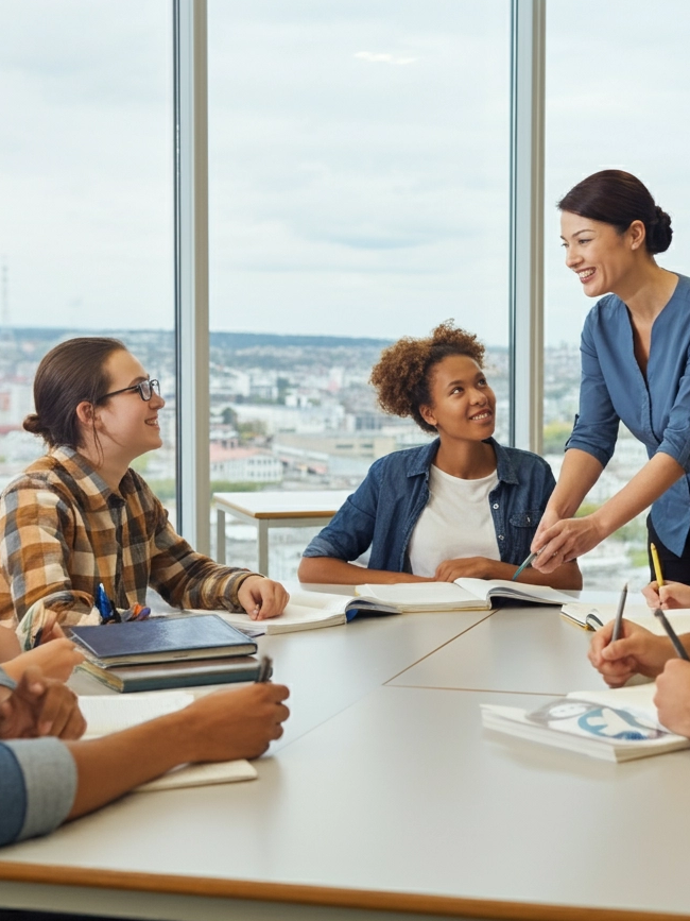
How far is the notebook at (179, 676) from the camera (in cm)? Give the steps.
Opposite edges: (78, 669), (259, 663)
Real size ≈ 27.8 cm
Size in pixels = sqrt((259 - 78)^2 + (669 - 663)^2) = 181 px
Focal length ≈ 1230 px
Distance = focal length * real size / size in pixels = 1230 * 27.8 / 181 = 188.9 cm
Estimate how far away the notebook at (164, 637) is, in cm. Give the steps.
Opposite edges: (80, 645), (243, 633)
Real size ≈ 26.3 cm
Size in pixels = sqrt((243 - 80)^2 + (645 - 633)^2) = 163 px
Distance = focal length * real size / size in pixels = 1230 * 26.3 / 163 = 198.5 cm
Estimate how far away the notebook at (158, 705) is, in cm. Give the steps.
Opposite edges: (80, 697), (257, 775)
Real size ≈ 25.6 cm
Size in pixels = sqrt((257 - 80)^2 + (775 - 697)^2) = 193 px
Distance = focal length * real size / size in pixels = 1230 * 25.6 / 193 = 163.2 cm
